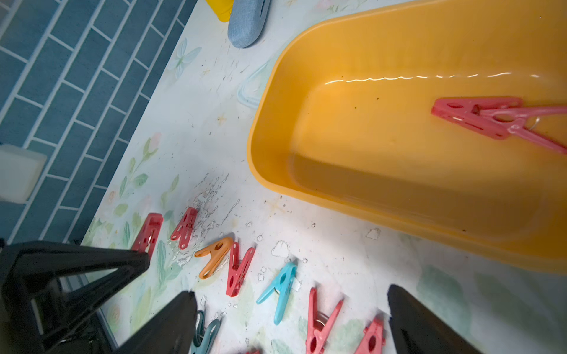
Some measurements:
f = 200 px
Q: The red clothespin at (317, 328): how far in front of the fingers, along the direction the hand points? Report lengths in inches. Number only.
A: 1.7
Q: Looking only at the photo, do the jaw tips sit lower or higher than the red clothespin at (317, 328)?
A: higher
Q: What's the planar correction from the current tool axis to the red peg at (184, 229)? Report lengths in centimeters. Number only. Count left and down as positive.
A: 15.3, 10.0
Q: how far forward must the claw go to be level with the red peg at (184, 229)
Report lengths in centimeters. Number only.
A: 17.2
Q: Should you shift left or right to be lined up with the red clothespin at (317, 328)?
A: right
